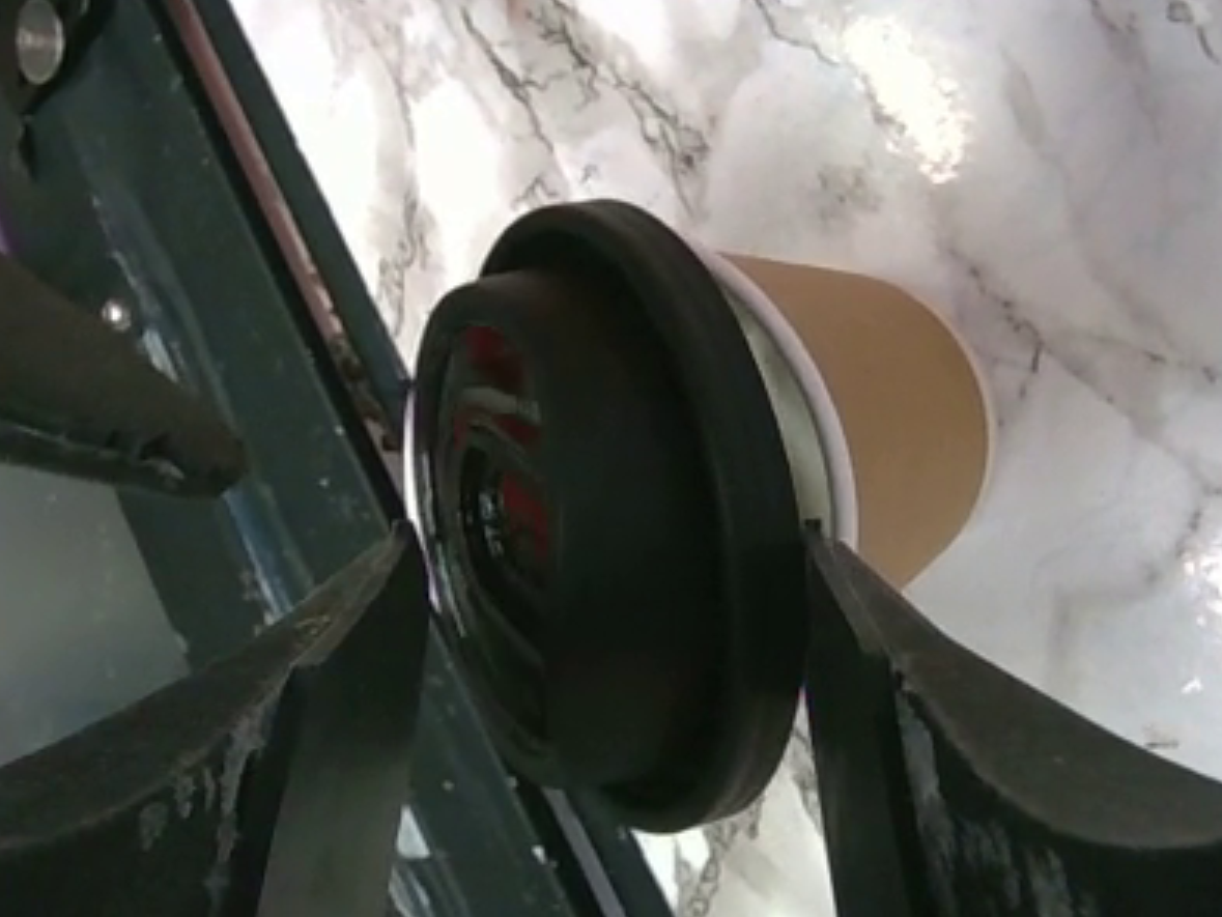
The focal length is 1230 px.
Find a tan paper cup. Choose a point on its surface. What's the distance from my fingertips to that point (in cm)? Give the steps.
Where the fingertips would meet: at (611, 569), depth: about 14.9 cm
Tan paper cup: at (878, 393), depth: about 19.4 cm
Forward = object depth - fingertip depth = 19.4 - 14.9 = 4.5 cm
Right of the fingertips: about 4.1 cm
Down from the fingertips: about -2.2 cm
Distance = sqrt(forward^2 + right^2 + down^2) = sqrt(4.5^2 + 4.1^2 + (-2.2)^2) = 6.5 cm
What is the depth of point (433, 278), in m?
0.339
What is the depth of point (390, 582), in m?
0.129
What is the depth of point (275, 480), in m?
0.394
